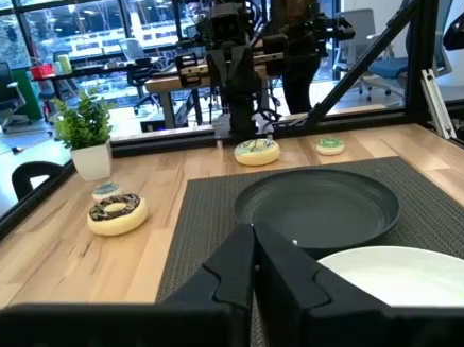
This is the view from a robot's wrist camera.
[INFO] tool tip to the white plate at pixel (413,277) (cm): 26.1
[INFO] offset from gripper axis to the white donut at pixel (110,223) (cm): 15.8 to the left; 15.0 down
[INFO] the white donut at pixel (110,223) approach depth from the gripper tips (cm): 30.6
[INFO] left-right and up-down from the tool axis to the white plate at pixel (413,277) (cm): 15.9 to the right; 13.0 down
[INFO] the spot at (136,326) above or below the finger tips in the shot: below
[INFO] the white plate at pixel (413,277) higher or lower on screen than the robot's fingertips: lower
